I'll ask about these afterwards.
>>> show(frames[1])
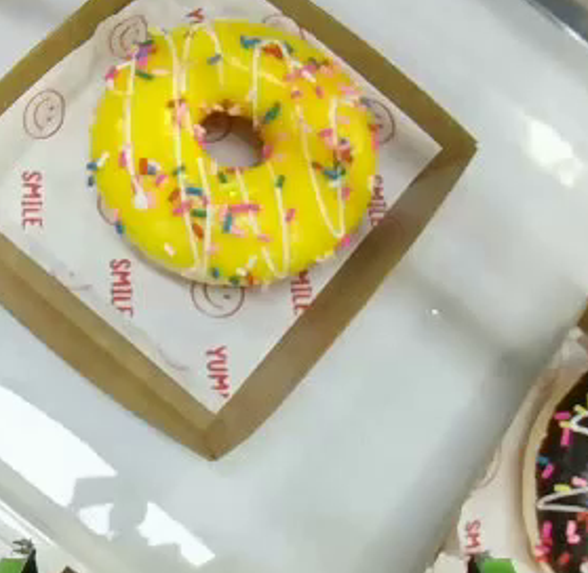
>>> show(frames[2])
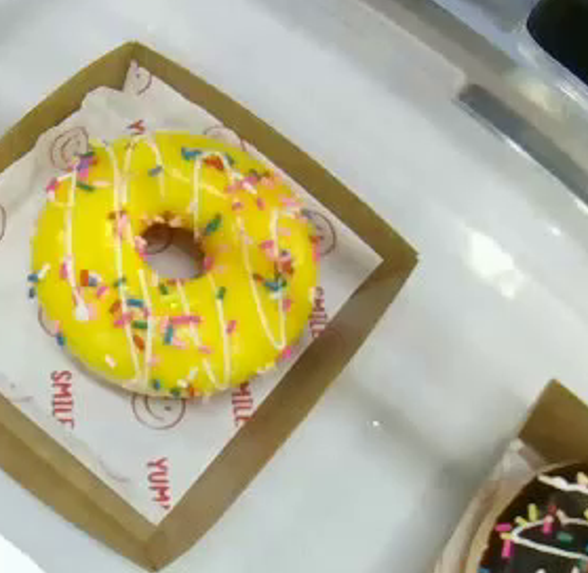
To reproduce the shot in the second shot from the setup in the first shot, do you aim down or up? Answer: up
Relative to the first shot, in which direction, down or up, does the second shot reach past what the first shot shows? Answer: up
